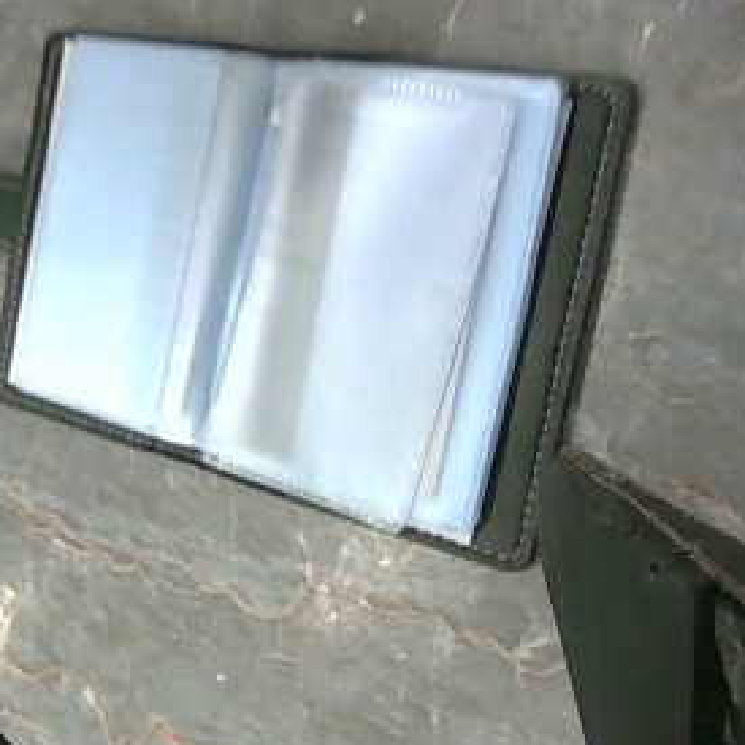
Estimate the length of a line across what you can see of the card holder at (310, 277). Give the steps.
True size ≈ 10.1 cm
Edge pixels: (180, 460), (266, 52)
Size in pixels = √((266 - 180)² + (460 - 52)²) = 417 px
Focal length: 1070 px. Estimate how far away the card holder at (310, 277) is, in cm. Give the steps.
Distance = focal length · true size / size in pixels = 1070 · 10.1 / 417 = 25.9 cm
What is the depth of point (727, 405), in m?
0.204
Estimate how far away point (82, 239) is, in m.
0.278
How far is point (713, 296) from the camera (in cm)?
20.6
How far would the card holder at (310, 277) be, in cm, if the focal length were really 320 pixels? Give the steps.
Distance = focal length · true size / size in pixels = 320 · 10.1 / 417 = 7.8 cm
